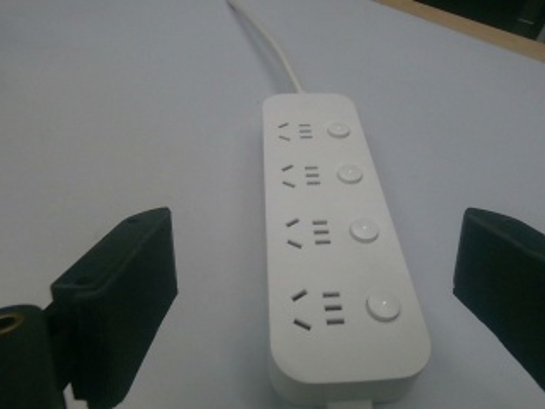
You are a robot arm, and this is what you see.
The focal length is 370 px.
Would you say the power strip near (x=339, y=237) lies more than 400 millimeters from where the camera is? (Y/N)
N

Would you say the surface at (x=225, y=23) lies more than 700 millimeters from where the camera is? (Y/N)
N

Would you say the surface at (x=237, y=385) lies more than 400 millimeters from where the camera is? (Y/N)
N

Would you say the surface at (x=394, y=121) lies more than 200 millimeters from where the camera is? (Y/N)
Y

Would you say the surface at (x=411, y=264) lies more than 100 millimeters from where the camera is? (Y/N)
Y

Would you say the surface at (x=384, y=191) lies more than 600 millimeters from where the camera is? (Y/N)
N

